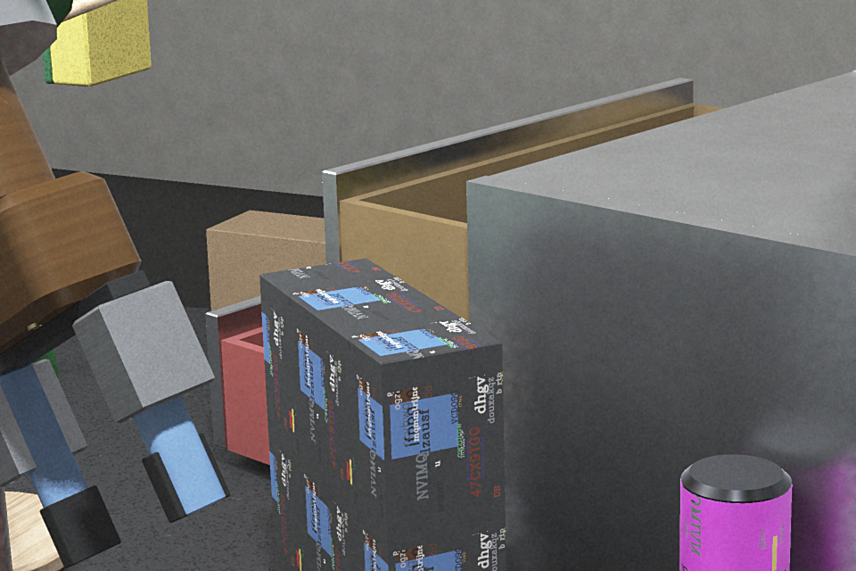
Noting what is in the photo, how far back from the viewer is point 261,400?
4.098 ft

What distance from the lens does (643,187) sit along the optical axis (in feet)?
3.337

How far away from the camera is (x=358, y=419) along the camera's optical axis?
89.4 cm

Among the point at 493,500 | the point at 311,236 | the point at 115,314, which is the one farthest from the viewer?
the point at 311,236

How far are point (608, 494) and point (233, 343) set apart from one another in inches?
13.12

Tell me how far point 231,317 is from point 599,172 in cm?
32.2

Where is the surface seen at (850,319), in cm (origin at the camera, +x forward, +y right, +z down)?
(89.0, 19.7, 1.6)

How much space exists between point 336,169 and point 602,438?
0.255 meters

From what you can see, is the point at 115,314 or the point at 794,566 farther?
the point at 794,566

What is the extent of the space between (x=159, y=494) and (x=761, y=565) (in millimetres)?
400

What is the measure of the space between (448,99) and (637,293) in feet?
13.040

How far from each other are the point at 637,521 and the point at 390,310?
0.189 meters

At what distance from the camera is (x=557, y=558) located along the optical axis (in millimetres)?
1058

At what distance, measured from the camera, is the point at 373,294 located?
3.137 feet

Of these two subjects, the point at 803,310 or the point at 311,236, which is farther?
the point at 311,236

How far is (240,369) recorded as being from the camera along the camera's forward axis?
1.257 m

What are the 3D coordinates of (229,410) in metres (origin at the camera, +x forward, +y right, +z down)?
(1.275, -0.132, 0.084)

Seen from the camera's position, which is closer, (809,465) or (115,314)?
(115,314)

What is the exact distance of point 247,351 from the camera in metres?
1.248

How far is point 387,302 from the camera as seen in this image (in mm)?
943

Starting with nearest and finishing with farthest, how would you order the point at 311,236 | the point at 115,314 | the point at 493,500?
the point at 115,314 → the point at 493,500 → the point at 311,236

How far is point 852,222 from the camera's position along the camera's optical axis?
93.8 cm

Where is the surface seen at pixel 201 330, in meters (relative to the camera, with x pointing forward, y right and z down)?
(1.589, -0.188, 0.037)
